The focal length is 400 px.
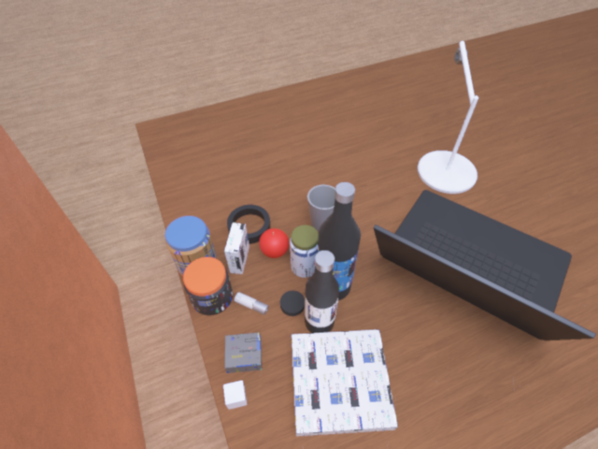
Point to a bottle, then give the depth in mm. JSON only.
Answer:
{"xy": [321, 295], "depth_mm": 677}

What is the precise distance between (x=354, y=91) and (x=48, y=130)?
6.613 feet

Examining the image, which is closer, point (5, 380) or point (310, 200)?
point (5, 380)

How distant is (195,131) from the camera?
118.6 centimetres

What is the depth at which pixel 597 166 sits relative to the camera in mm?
1086

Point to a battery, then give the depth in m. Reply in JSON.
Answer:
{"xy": [251, 303], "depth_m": 0.817}

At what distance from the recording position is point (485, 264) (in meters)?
0.881

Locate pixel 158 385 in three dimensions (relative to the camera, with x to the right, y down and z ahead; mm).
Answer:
(-521, 598, 1490)

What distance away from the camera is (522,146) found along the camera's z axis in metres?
1.139

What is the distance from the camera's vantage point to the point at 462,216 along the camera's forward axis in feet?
3.169

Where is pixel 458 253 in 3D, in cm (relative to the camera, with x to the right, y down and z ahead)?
(35.6, 6.6, 89.8)

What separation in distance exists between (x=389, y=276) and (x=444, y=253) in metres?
0.139

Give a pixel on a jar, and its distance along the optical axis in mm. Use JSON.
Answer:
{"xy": [189, 241], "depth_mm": 791}

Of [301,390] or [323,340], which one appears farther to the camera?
[323,340]

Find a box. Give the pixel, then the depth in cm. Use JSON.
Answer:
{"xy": [236, 248], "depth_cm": 82.2}

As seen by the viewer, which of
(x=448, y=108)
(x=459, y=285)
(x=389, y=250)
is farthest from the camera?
(x=448, y=108)

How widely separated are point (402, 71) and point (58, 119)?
2142 millimetres

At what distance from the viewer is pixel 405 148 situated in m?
1.136

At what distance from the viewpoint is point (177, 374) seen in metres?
1.515

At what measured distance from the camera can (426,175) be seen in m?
1.049

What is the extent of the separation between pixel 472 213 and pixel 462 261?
0.148 meters
